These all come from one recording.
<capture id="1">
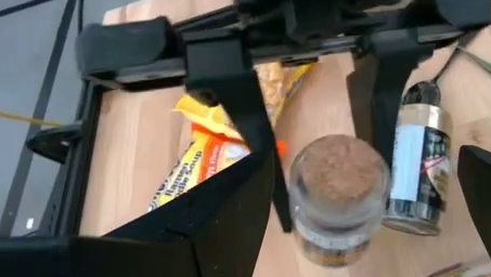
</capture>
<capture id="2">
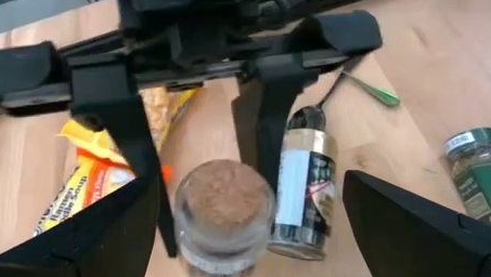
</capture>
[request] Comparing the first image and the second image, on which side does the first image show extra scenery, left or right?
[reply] Left
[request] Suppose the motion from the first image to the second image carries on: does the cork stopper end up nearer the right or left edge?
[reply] Left
